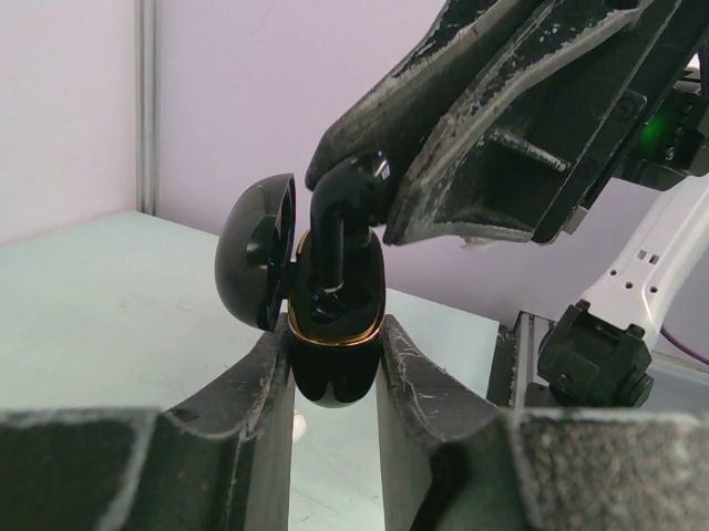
camera to point (582,325) distance pls
Roughly is fine.

17 inches

camera to point (41,134) distance pls
Roughly is fine.

28 inches

camera to point (512,235) distance pls
Roughly is fine.

5 inches

